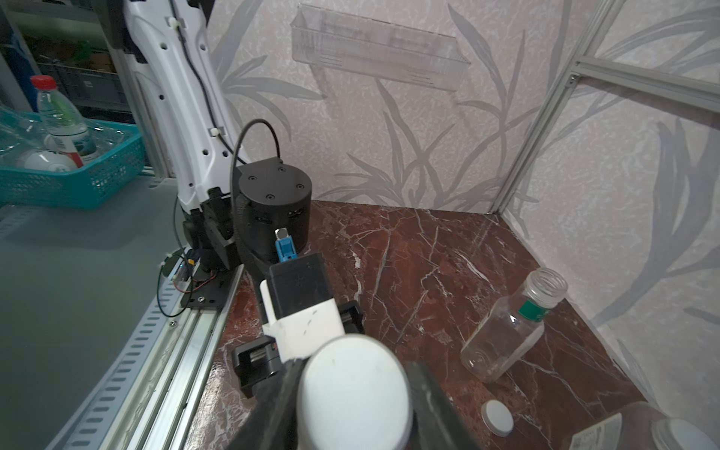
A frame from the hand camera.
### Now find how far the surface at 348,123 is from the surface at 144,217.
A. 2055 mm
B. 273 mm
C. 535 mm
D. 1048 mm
C

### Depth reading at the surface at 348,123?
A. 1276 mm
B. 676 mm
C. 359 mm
B

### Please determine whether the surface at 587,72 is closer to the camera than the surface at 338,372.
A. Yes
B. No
B

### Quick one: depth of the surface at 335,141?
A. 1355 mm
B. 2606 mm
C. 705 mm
C

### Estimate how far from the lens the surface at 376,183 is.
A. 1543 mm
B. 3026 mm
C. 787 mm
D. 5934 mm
C

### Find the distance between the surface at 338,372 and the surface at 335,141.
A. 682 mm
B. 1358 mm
A

